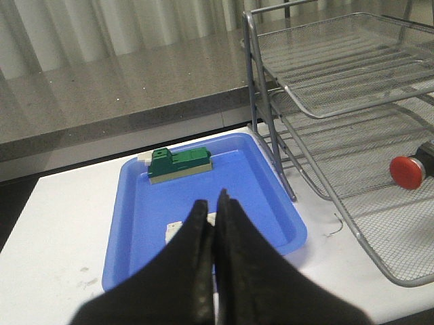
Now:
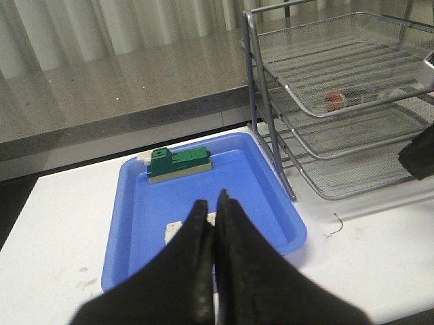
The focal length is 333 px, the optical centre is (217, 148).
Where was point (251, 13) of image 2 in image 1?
[251, 13]
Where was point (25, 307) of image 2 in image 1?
[26, 307]
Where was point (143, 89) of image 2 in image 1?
[143, 90]
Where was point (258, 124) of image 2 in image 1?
[258, 125]
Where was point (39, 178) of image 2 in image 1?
[40, 178]
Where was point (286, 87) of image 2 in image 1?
[286, 87]
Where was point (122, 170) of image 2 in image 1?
[122, 171]
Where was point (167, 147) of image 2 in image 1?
[168, 147]
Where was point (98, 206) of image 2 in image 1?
[99, 207]
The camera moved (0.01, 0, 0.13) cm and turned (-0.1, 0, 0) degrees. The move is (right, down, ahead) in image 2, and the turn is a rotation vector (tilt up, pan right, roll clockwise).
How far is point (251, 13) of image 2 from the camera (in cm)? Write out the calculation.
In image 1: (251, 13)
Lens distortion: small
With the camera's turn undone = (251, 13) rotated by (0.1, 0, 0) degrees = (251, 12)
Disparity in y = 12 - 13 = -1 px, too small to triangulate
Depth by eye ≈ 49.0 cm
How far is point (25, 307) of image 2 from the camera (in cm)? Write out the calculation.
In image 1: (26, 307)
Lens distortion: small
With the camera's turn undone = (26, 307) rotated by (0.1, 0, 0) degrees = (26, 306)
Disparity in x = 26 - 25 = 1 px, too small to triangulate
Depth by eye ≈ 42.3 cm
